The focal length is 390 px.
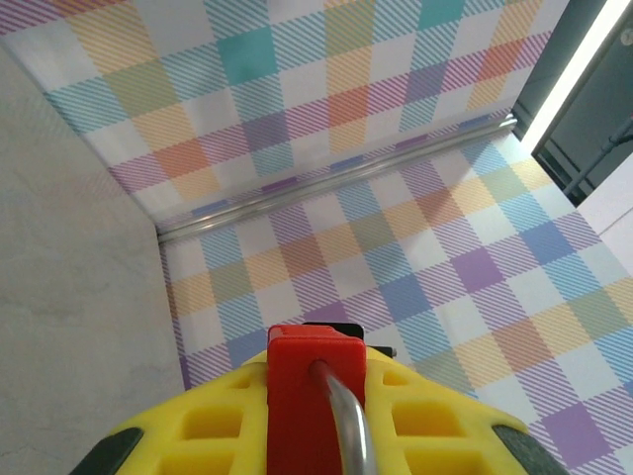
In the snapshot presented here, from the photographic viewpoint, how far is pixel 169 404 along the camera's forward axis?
0.237 ft

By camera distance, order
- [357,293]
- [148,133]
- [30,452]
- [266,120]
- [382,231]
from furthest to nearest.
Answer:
[382,231]
[357,293]
[266,120]
[148,133]
[30,452]

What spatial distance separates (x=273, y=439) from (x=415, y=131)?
96.9cm

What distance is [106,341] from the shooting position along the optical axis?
480mm

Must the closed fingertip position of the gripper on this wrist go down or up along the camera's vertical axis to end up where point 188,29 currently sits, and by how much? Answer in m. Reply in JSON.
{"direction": "up", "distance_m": 0.339}

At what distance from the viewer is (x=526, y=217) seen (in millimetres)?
915

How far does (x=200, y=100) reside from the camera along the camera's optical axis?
26.23 inches

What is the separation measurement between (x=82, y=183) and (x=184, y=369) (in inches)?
17.10

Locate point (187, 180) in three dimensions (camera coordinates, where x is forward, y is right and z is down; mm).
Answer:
(822, -261, -123)

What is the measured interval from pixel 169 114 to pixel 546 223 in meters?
0.850

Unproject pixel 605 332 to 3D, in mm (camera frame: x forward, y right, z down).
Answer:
(783, 602, 190)

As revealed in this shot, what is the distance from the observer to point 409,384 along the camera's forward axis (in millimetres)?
79

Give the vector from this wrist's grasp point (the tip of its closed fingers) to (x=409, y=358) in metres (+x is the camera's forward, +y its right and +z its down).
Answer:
(0.698, 0.201, 0.209)

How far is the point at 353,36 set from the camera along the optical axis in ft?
2.174

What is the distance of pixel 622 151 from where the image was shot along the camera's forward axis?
2.311m

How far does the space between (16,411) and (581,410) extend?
2.870 ft

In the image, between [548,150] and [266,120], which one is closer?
[266,120]

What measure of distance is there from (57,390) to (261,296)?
52.7 cm

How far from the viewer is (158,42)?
1.826 feet

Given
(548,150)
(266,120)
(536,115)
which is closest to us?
(266,120)

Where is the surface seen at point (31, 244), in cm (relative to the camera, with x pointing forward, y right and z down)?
(39.5, -28.8, 0.6)

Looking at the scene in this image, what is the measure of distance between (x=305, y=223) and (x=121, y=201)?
1.357 ft

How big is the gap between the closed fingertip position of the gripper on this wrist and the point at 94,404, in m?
0.418

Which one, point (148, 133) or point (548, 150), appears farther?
point (548, 150)

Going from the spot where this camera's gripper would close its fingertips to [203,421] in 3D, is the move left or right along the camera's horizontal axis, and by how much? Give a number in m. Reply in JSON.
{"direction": "left", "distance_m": 0.021}

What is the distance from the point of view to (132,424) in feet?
0.214

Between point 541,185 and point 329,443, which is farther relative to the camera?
point 541,185
